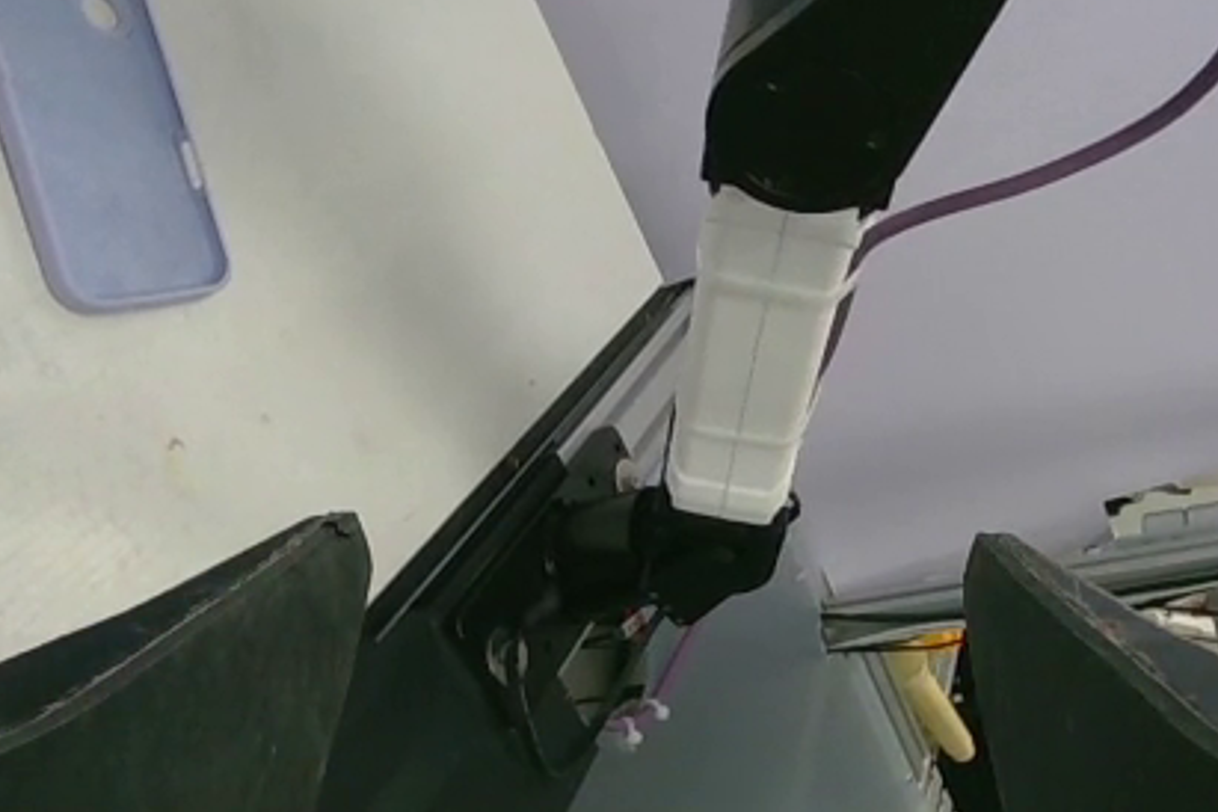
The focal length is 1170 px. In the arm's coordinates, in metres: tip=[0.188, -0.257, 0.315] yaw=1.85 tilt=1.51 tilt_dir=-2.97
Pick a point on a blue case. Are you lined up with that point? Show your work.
Blue case: at (48, 1)
Spot straight below the gripper: left of the image
Gap right in the image ≈ 0.004 m
Gap up in the image ≈ 0.294 m
Image right, in the arm's axes = (cos(yaw), sin(yaw)) = (cos(1.85), sin(1.85)) = (-0.276, 0.961)
Image up, in the arm's axes = (-sin(yaw), cos(yaw)) = (-0.961, -0.276)
Move = gap right * image right + gap up * image up = 0.004 * (-0.276, 0.961) + 0.294 * (-0.961, -0.276) = (-0.284, -0.077) m
Target = tip + move = (0.188, -0.257) + (-0.284, -0.077) = (-0.096, -0.334) m
Distance to move = sqrt((-0.284)^2 + (-0.077)^2) = 0.294 m
Lined up (within 0.02 m)? 0.294 >= 0.02, so no
